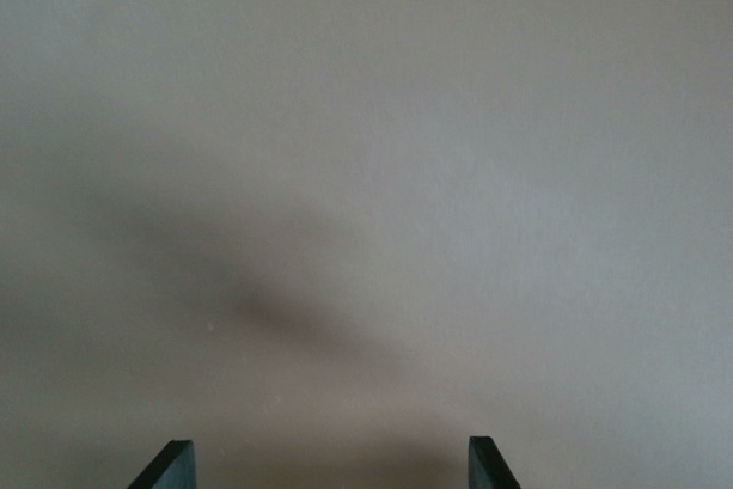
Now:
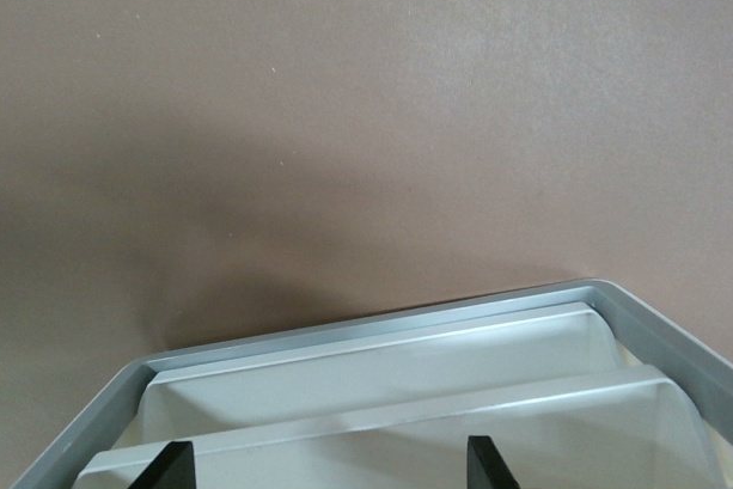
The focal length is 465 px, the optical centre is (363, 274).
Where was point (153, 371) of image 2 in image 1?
out of view
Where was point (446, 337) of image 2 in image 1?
out of view
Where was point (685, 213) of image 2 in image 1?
out of view
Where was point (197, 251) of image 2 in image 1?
out of view
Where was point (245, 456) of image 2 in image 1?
out of view
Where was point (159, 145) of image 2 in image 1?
out of view
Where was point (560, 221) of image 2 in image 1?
out of view
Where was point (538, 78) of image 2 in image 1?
out of view
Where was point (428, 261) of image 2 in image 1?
out of view
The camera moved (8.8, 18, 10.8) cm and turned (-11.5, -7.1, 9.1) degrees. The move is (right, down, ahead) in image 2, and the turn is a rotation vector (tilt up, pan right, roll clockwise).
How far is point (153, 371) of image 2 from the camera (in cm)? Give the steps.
Match in image 1: out of view, so can't triangulate
Depth: about 27.1 cm
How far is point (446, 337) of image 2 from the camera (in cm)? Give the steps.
Match in image 1: out of view, so can't triangulate
Depth: about 25.1 cm
